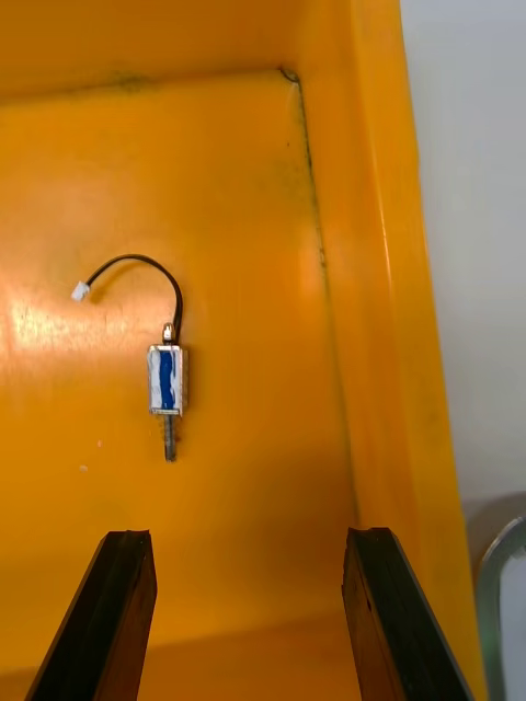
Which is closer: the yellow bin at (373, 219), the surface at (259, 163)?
yellow bin at (373, 219)
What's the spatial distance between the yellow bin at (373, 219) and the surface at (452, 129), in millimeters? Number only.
110
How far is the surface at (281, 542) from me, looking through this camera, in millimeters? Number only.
211
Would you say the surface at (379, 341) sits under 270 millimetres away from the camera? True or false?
true
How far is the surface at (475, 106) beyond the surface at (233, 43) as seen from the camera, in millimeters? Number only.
29
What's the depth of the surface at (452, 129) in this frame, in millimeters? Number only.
213
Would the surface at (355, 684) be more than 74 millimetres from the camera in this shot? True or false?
true
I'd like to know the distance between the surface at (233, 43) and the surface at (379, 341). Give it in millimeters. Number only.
142
